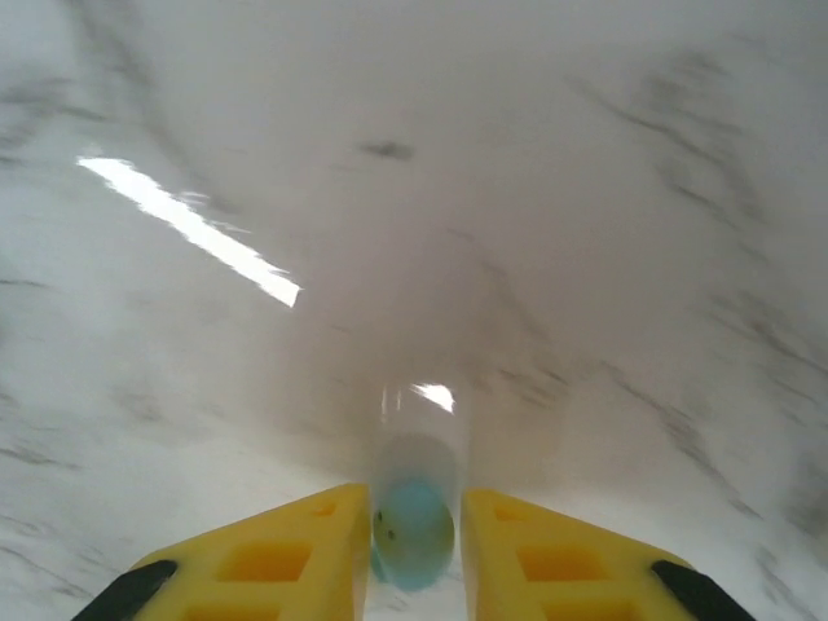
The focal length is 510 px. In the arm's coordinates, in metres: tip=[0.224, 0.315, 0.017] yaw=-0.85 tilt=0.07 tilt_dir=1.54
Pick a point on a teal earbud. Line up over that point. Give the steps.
Teal earbud: pixel (414, 531)
Spot straight below the gripper: (421, 502)
Offset right in the picture ≈ -0.001 m
Offset up in the picture ≈ -0.004 m
Picture right, in the arm's axes = (cos(yaw), sin(yaw)) = (cos(-0.85), sin(-0.85)) = (0.660, -0.751)
Picture up, in the arm's axes = (-sin(yaw), cos(yaw)) = (0.751, 0.660)
Move = offset right × picture right + offset up × picture up = -0.001 × (0.660, -0.751) + (-0.004) × (0.751, 0.660) = (-0.004, -0.002) m
Goal = tip + move = (0.224, 0.315) + (-0.004, -0.002) = (0.220, 0.313) m
Distance to move = √((-0.004)² + (-0.002)²) = 0.004 m
Lined up to begin with (within 0.02 m)? 0.004 < 0.02, so yes
